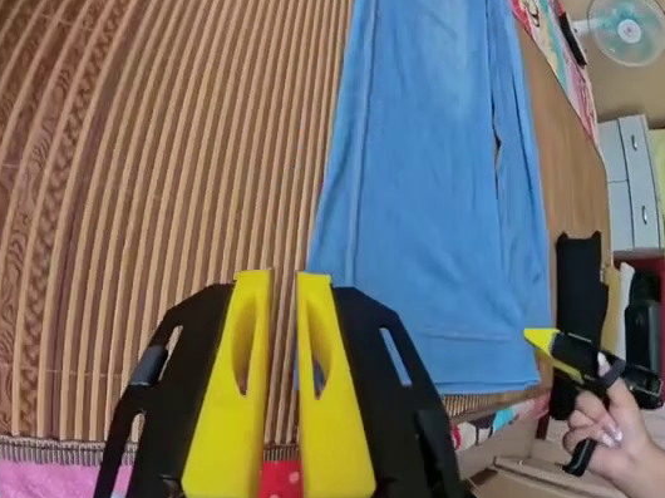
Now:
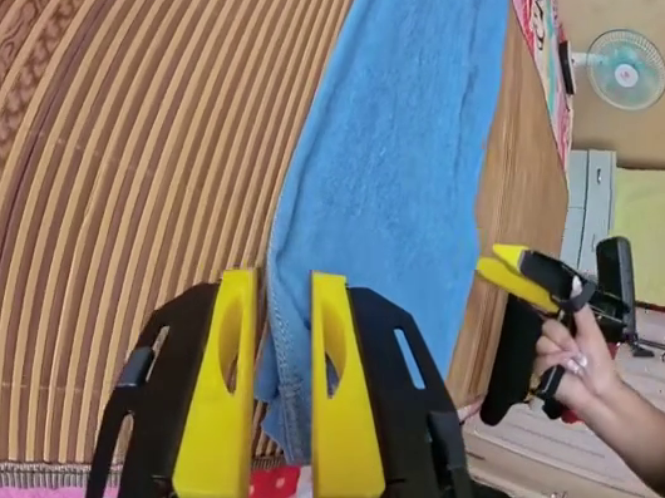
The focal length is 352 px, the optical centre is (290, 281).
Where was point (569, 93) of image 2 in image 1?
[581, 64]
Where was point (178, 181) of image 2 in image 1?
[196, 203]
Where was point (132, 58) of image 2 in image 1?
[145, 115]
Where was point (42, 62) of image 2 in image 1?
[76, 127]
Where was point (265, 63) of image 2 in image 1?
[253, 99]
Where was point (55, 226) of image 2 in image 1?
[104, 247]
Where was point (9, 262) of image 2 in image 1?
[71, 277]
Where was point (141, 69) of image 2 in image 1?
[153, 122]
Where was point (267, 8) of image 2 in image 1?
[247, 54]
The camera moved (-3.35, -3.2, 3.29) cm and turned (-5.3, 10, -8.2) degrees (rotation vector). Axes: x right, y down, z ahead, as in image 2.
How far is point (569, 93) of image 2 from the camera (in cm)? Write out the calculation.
Same point in image 1: (581, 64)
Lens distortion: too large to triangulate
Depth ~ 122.0 cm
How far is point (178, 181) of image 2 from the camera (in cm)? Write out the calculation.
Same point in image 1: (196, 203)
Lens distortion: small
With the camera's turn undone = (196, 203) rotated by (5.3, -10, 8.2) degrees = (139, 143)
Shift in x = 139 - 178 = -39 px
Pixels from centre = 139 - 290 = -151 px
Depth = (focal length * move right - pixels from centre * move ahead) / shift = (352 * (-3.35) - (-151) * 3.29) / (-39) = (-1179.2 - (-496.79)) / (-39) = -682.41 / (-39) = 17.5 cm
